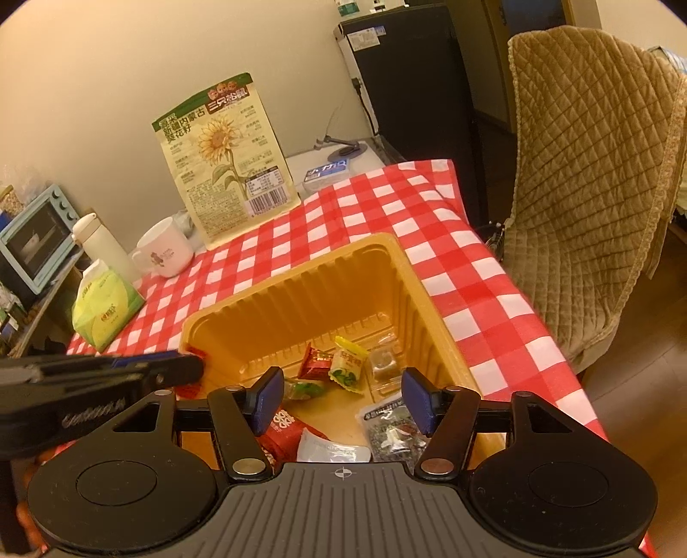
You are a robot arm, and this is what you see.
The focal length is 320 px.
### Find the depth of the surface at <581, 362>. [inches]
about 22in

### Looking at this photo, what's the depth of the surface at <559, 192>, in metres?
about 0.57m

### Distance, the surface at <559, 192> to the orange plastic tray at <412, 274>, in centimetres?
about 59cm

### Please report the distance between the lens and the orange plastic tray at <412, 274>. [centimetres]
about 23cm

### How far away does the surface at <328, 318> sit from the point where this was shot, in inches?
about 12in

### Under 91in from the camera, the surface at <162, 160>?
yes

